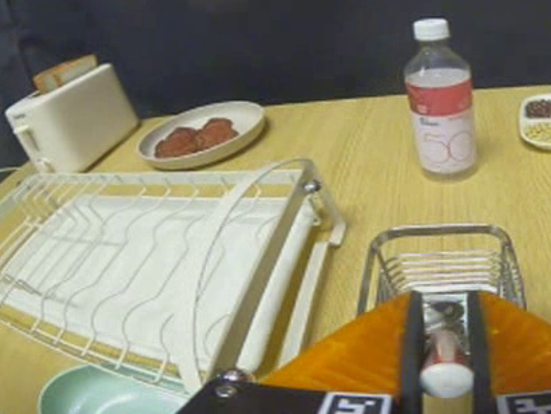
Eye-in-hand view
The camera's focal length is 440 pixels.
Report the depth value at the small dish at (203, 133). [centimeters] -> approximately 63.5 cm
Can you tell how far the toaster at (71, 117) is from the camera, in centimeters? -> approximately 62.5 cm
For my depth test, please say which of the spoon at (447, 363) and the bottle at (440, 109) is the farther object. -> the bottle
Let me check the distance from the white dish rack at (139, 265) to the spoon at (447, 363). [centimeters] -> approximately 38.0 cm
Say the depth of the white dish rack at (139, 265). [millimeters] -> approximately 432 mm
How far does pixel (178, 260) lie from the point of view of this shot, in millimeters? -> approximately 422 mm
